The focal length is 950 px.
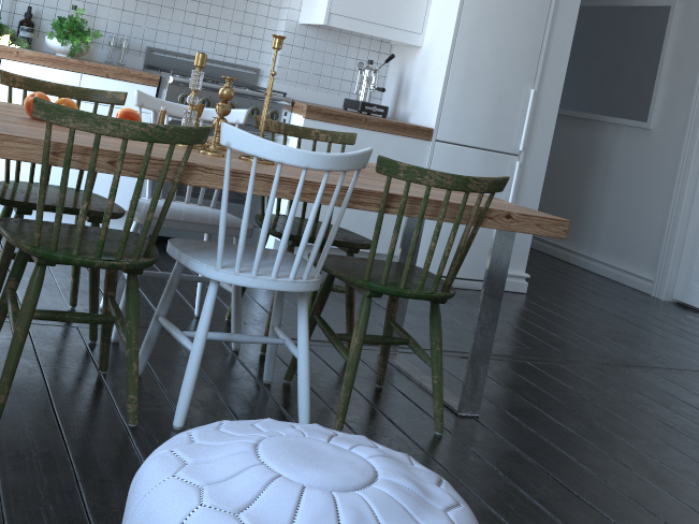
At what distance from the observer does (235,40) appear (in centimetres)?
551

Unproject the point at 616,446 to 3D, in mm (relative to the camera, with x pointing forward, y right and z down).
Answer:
(3316, 891, 603)

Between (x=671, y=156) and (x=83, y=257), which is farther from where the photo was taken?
(x=671, y=156)

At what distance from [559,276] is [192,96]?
433cm

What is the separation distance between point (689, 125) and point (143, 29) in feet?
12.4

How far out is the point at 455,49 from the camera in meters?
5.19

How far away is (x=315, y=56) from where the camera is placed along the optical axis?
559 cm

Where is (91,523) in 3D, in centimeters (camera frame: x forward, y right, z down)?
(207, -54, 54)

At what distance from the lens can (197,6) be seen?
211 inches

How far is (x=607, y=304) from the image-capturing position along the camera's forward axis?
6.06m

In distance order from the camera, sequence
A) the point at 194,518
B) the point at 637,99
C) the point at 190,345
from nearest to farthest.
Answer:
1. the point at 194,518
2. the point at 190,345
3. the point at 637,99

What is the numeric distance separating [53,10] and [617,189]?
432 cm

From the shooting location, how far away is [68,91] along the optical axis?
340cm

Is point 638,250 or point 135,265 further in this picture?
point 638,250

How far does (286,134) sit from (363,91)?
5.78 ft

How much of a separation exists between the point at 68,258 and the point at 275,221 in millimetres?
1331

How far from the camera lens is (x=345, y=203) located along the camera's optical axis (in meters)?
2.71

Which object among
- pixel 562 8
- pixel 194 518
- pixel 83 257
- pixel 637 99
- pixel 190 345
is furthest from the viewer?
pixel 637 99

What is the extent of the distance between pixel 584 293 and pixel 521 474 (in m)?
3.58

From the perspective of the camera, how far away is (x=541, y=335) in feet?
15.7

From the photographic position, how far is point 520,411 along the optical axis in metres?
3.47

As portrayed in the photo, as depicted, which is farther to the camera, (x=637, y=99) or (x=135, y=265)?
(x=637, y=99)

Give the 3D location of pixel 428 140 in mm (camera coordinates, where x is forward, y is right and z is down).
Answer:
(5254, 444, -678)
